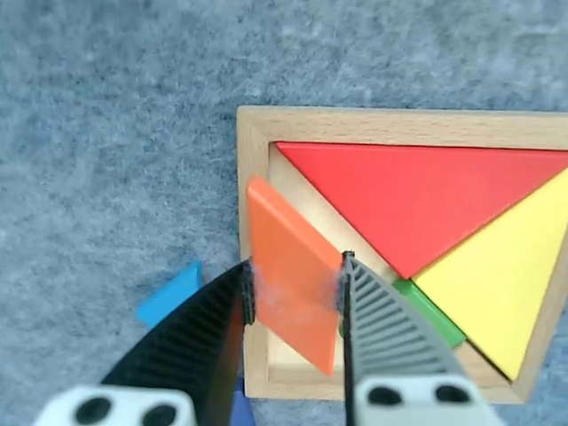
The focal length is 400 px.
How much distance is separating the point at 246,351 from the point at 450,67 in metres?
0.122

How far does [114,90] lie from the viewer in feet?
0.408

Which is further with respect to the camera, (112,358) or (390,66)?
(112,358)

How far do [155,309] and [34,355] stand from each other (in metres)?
0.066

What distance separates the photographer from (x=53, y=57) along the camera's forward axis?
0.395ft

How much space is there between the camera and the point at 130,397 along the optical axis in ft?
0.246

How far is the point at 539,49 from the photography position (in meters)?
0.118

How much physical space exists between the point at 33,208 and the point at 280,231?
90 mm

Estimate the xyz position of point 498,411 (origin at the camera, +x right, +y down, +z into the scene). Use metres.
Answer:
(0.094, 0.087, 0.176)

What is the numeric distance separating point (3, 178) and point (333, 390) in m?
0.143

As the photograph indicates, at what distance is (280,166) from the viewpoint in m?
0.131

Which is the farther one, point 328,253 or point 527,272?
point 527,272

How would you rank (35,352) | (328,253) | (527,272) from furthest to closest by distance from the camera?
(35,352)
(527,272)
(328,253)

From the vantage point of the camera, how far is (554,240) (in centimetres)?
13.1

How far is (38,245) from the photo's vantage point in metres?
0.145

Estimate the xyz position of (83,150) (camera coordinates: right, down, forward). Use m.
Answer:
(-0.065, -0.020, 0.131)

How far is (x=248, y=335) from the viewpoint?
0.152 meters

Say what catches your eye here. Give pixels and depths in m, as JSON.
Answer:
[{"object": "wooden tray", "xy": [250, 160], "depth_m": 0.125}, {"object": "red triangle", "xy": [417, 190], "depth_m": 0.127}]
